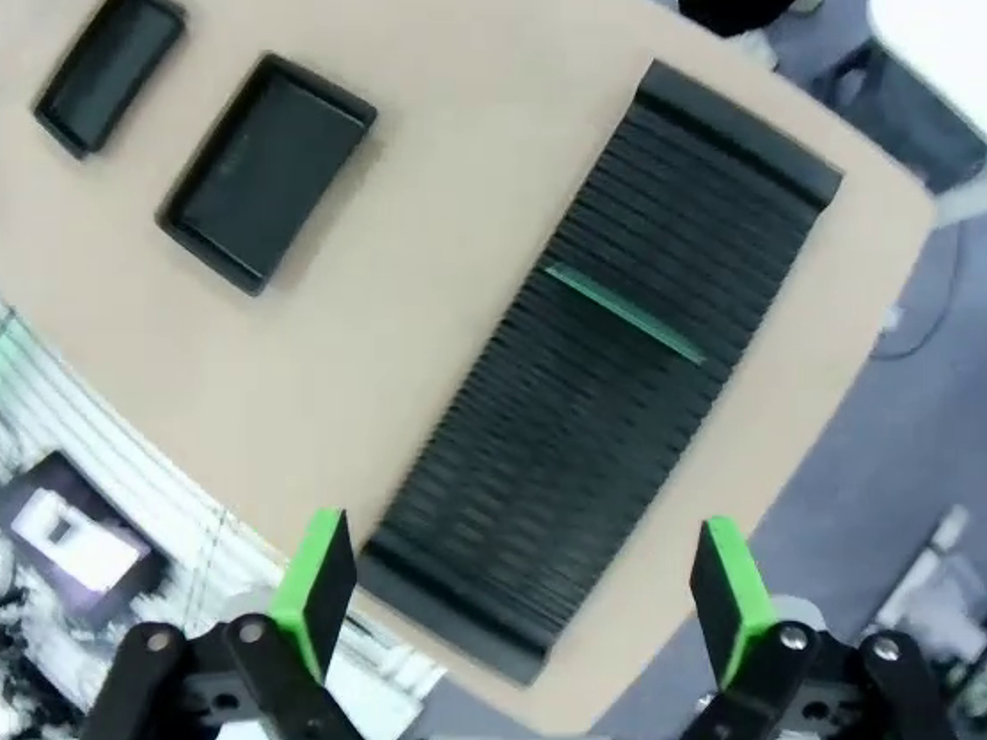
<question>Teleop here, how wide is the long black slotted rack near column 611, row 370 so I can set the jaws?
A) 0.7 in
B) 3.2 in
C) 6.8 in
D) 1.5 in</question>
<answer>C) 6.8 in</answer>
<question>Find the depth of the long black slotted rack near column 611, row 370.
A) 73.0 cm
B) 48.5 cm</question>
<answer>B) 48.5 cm</answer>
